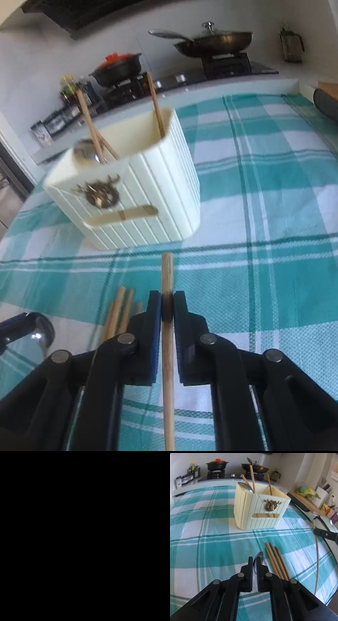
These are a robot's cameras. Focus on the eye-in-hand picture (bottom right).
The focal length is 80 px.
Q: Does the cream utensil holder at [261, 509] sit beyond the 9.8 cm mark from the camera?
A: Yep
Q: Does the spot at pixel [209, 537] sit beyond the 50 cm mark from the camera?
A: Nope
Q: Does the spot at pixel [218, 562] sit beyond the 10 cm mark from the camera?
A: Yep
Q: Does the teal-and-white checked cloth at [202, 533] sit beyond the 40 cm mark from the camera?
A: Nope
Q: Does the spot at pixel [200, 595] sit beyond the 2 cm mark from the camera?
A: Yep
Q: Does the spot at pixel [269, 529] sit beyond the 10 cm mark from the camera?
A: Yep
